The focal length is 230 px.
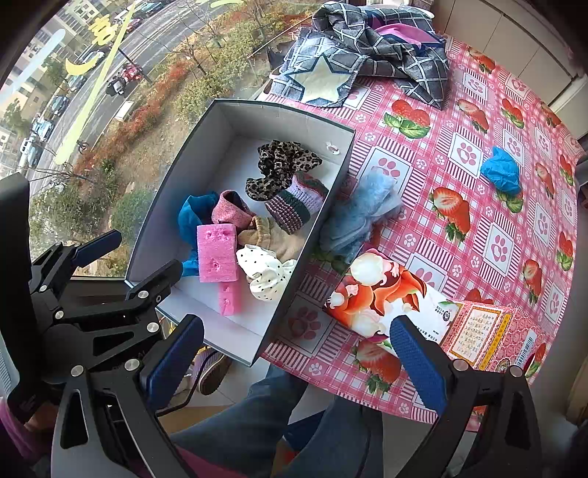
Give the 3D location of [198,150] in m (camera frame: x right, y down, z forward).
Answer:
(-0.139, -0.142, 0.277)

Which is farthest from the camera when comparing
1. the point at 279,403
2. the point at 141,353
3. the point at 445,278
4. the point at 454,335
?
the point at 279,403

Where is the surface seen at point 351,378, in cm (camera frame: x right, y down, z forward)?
(7.7, 17.9, 27.6)

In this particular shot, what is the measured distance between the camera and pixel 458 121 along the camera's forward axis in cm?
29.8

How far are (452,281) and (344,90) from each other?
36.5cm

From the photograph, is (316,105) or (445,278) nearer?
(445,278)

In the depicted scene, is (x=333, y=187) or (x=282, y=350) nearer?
(x=333, y=187)

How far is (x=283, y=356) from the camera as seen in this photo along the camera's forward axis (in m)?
0.292

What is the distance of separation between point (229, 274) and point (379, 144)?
0.294 metres

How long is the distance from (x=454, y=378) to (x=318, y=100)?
1.363ft

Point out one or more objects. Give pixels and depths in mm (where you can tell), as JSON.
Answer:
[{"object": "blue cloth", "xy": [501, 174]}, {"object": "pink sponge", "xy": [217, 253], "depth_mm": 255}, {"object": "pink carton", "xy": [484, 338]}, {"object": "white box", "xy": [315, 235]}, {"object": "striped knit sock", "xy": [296, 207], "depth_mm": 260}, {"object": "tissue pack", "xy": [386, 298], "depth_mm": 230}]

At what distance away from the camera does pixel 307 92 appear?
1.095 ft

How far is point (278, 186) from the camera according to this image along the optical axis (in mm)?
290

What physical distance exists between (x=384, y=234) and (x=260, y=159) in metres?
0.200

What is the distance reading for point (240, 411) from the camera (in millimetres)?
336

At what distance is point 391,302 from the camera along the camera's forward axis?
0.229 meters

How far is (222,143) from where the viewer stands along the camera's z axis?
0.320 meters

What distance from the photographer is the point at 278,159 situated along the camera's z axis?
28.3cm
